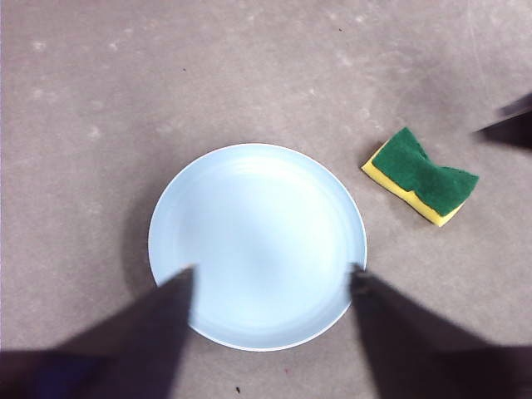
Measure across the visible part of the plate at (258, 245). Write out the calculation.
Actual size ≈ 19.9 cm
Edge pixels: (192, 162), (325, 330)
Size in the image = √((325 - 192)² + (330 - 162)²) = 214 px
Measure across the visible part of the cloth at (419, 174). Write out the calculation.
Actual size ≈ 10.0 cm
Edge pixels: (381, 146), (462, 205)
Size in the image = √((462 - 381)² + (205 - 146)²) = 100 px
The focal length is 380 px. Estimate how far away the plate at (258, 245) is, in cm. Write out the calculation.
Depth = focal length · actual size / size in the image = 380 · 19.9 / 214 = 35.3 cm
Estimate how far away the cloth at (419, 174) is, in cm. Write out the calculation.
Depth = focal length · actual size / size in the image = 380 · 10.0 / 100 = 38.0 cm
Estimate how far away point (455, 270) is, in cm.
38.9
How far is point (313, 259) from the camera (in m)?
0.365
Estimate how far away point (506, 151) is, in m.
0.470
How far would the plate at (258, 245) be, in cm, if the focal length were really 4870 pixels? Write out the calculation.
Depth = focal length · actual size / size in the image = 4870 · 19.9 / 214 = 452.9 cm
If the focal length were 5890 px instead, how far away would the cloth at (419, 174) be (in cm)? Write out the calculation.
Depth = focal length · actual size / size in the image = 5890 · 10.0 / 100 = 589.0 cm
